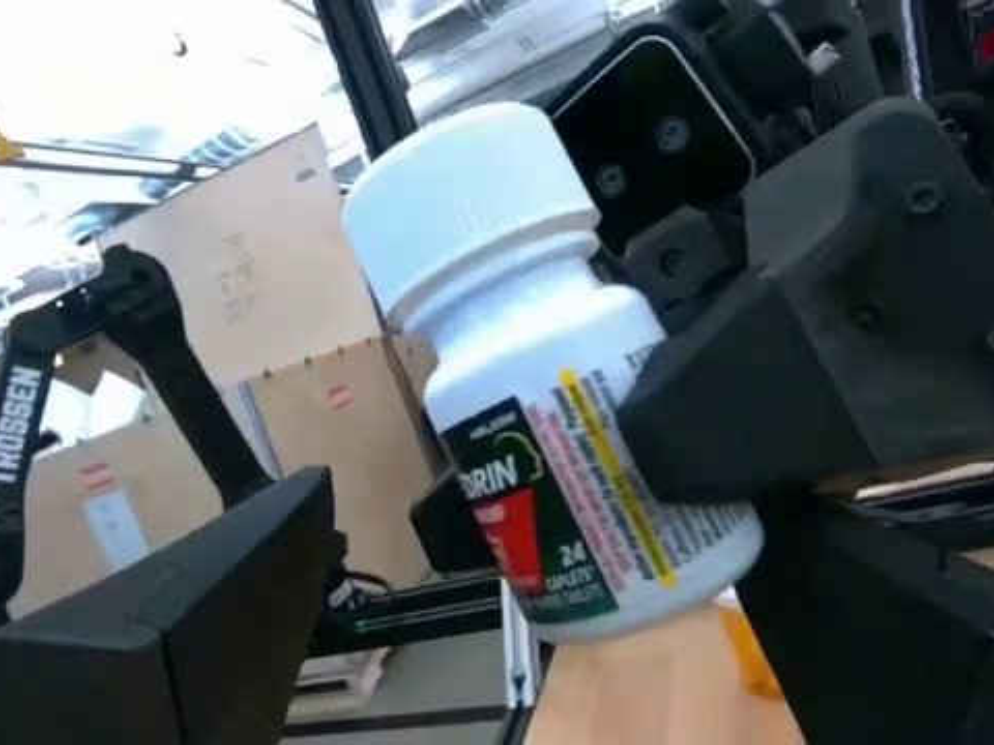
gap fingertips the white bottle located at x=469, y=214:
4.5 centimetres.
